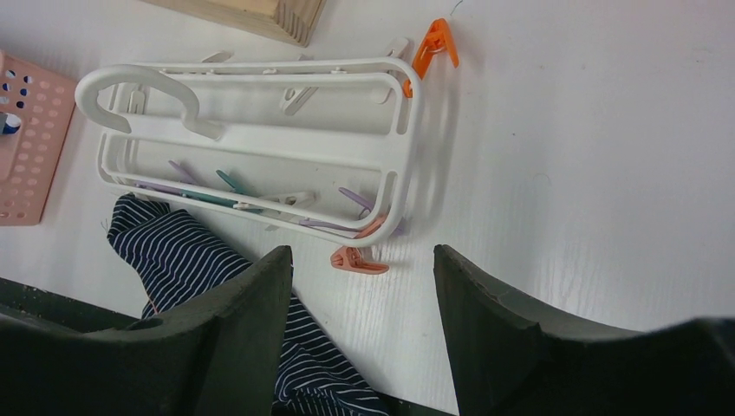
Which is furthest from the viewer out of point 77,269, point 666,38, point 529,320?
point 77,269

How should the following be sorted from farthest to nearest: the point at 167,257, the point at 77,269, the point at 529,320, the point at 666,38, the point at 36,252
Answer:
the point at 36,252 > the point at 77,269 > the point at 167,257 > the point at 666,38 > the point at 529,320

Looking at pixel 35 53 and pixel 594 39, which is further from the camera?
pixel 35 53

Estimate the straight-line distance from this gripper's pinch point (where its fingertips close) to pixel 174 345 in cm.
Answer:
9.5

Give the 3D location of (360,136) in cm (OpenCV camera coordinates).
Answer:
(-0.4, -5.2, 26.6)

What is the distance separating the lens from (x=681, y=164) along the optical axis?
22.9cm

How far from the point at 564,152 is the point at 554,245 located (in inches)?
2.51

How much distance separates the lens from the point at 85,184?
45.1 cm

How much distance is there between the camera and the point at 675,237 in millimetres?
228

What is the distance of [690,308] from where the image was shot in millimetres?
223

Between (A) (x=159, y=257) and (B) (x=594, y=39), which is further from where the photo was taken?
(A) (x=159, y=257)

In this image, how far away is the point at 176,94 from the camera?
26.7 centimetres

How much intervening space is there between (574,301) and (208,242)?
0.969ft

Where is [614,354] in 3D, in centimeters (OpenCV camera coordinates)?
(3.0, 1.8, 4.5)

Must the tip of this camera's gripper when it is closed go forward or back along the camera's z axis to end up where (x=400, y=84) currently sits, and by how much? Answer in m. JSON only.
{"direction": "forward", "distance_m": 0.106}

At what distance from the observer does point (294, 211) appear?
0.286 m

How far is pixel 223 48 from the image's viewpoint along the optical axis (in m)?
0.381

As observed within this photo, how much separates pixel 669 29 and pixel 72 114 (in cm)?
61.1

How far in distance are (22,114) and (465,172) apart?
19.40 inches

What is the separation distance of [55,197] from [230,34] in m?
0.318

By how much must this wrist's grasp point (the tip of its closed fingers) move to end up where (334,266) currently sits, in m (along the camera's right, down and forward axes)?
(-0.024, 0.029, 0.153)

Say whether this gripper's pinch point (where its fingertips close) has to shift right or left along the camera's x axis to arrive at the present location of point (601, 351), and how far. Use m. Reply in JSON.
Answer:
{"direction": "right", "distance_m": 0.030}

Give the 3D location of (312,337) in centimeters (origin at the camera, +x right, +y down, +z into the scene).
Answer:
(-4.4, 10.5, 30.7)

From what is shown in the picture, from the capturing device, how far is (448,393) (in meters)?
0.272

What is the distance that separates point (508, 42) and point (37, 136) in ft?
1.720

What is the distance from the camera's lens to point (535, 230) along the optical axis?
10.15 inches

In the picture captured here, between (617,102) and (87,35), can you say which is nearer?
(617,102)
